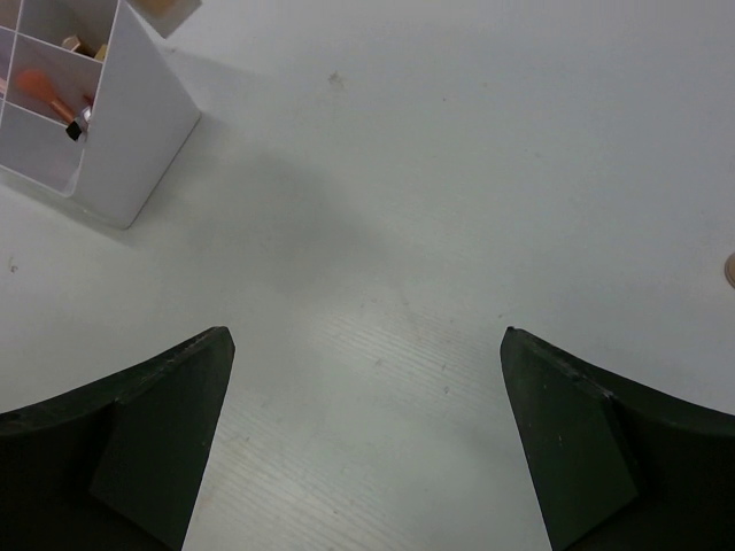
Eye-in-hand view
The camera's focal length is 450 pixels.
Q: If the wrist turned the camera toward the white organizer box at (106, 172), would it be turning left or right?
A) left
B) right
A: A)
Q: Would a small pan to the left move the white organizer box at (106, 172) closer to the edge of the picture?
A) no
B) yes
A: A)
